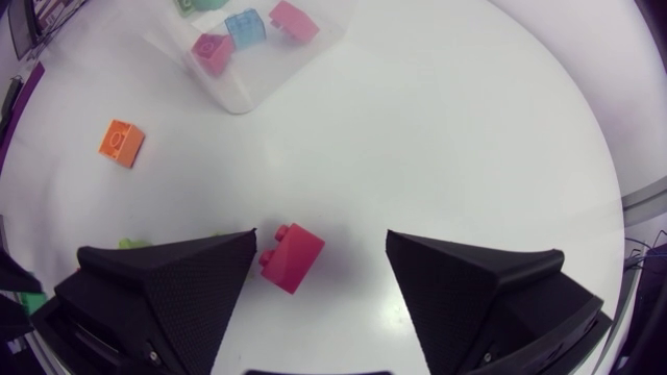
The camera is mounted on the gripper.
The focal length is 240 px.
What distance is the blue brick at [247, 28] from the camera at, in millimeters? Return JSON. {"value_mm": 176}
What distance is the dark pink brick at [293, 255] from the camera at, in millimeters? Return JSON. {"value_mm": 110}
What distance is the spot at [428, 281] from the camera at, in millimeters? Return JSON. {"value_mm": 69}
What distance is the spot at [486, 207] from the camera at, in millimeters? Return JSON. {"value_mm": 154}
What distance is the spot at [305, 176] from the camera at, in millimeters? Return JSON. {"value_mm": 154}
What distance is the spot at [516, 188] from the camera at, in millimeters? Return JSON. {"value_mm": 161}
